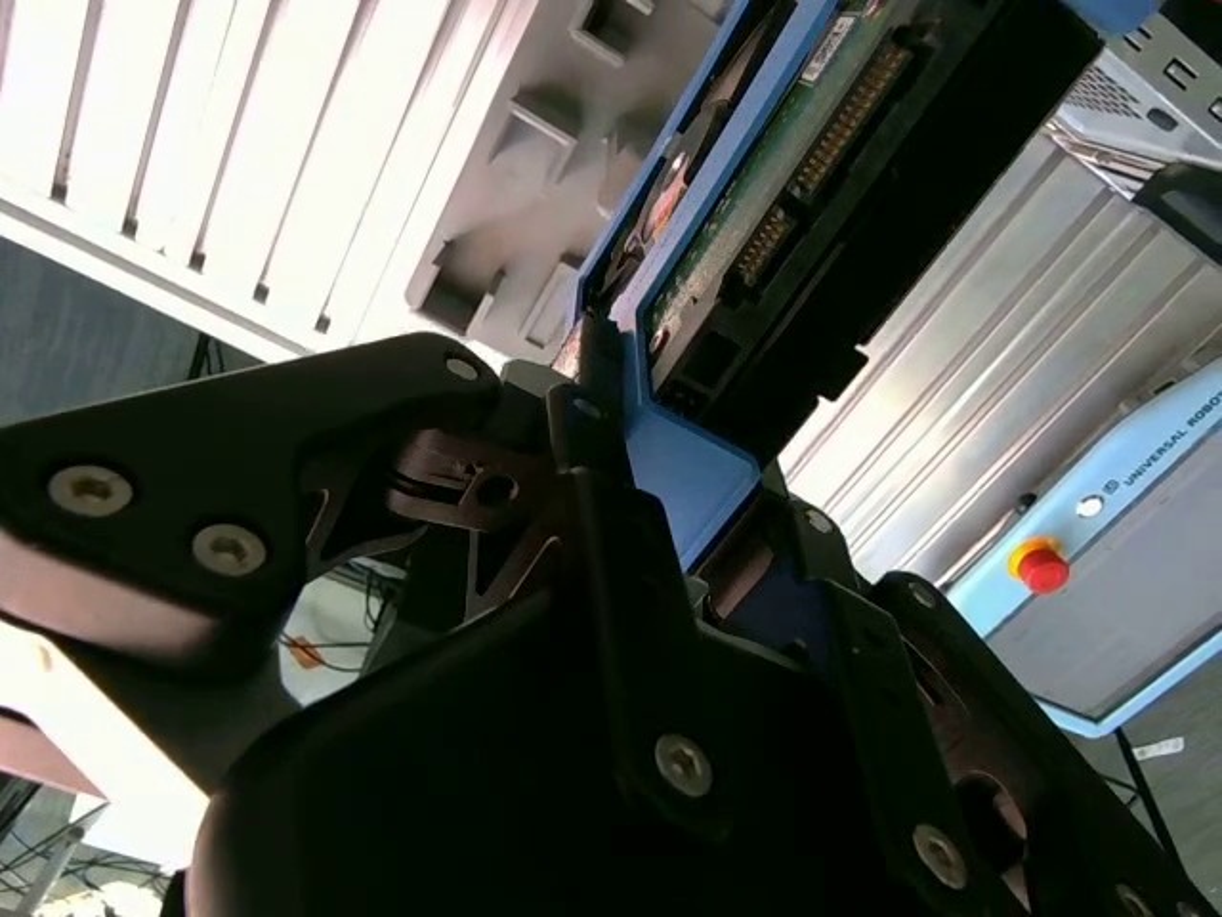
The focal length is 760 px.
Operator: which is deeper the disk at x=766, y=193 or the red button at x=1039, y=564
Robot: The red button is further away.
Operator: Report the point-to-point distance between the disk at x=766, y=193 and the red button at x=1039, y=564. Answer in m. Round it.
Robot: My estimate is 0.46 m.
Operator: What's the red button at x=1039, y=564's width (m)? Round it.
Robot: About 0.03 m.
